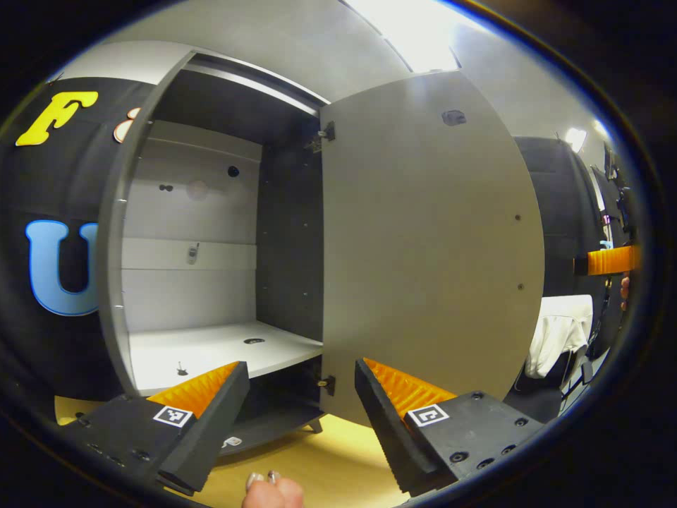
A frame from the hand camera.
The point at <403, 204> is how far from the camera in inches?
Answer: 13.6 inches.
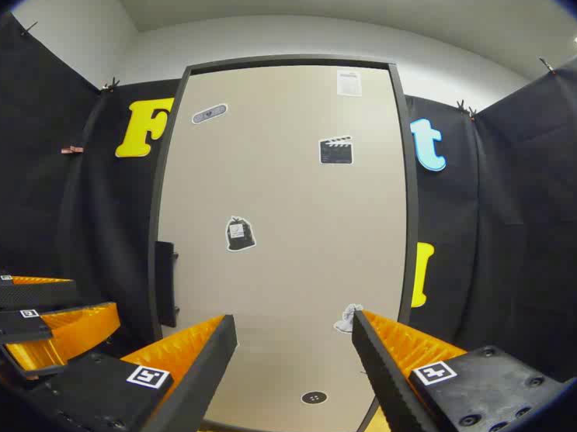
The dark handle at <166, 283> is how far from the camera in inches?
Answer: 12.5 inches.
